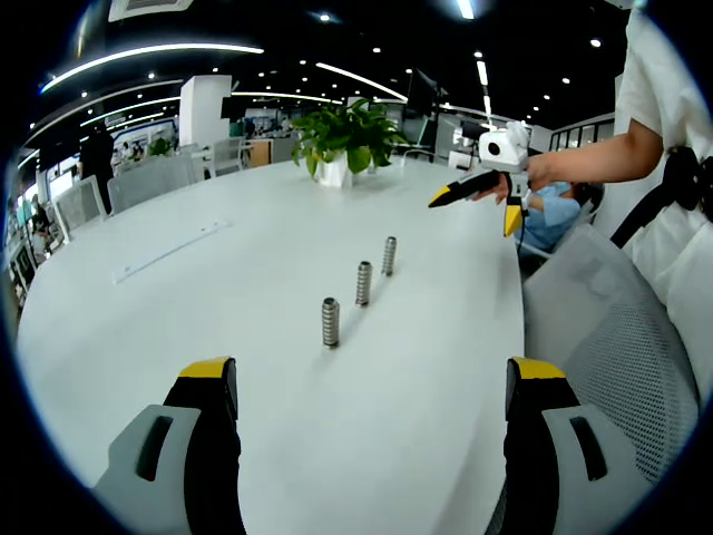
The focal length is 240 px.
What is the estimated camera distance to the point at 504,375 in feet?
0.645

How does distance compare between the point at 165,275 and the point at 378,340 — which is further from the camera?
the point at 165,275

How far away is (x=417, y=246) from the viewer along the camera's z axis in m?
0.426

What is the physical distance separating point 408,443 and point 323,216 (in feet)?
1.513

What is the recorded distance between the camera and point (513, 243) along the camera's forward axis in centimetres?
49.9

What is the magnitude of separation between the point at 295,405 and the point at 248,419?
4.4cm

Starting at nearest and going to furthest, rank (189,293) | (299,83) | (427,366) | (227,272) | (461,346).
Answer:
(427,366) → (461,346) → (189,293) → (227,272) → (299,83)

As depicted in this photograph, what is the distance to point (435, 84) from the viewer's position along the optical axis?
63.83 inches

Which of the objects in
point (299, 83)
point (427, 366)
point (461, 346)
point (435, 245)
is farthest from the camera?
point (299, 83)

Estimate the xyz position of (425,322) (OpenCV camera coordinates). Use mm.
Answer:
(69, 72, 264)

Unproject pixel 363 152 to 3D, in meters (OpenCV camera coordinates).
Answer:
(-0.008, -0.324, 0.649)

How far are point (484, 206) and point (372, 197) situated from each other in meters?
0.412

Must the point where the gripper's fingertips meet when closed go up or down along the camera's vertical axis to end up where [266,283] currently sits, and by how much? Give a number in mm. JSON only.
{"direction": "up", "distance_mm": 28}

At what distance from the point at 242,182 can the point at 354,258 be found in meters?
0.689

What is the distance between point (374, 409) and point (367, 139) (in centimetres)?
68.4

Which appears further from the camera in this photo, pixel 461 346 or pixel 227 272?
pixel 227 272

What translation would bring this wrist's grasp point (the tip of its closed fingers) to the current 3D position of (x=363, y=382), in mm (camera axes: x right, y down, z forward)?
(-6, 50, 76)

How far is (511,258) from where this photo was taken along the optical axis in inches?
16.91

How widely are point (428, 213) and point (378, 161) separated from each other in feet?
0.954

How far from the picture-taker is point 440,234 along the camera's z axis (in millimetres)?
487

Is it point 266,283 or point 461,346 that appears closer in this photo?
point 461,346

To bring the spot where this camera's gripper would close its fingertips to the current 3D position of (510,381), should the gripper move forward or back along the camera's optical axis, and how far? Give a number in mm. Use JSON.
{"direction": "back", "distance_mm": 32}

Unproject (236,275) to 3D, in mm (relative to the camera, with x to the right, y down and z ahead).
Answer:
(-186, 21, 303)

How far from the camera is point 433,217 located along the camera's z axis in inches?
22.54

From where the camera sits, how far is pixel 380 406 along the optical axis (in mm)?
171

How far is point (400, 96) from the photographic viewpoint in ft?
17.198

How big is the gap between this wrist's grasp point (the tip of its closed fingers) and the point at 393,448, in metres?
0.090
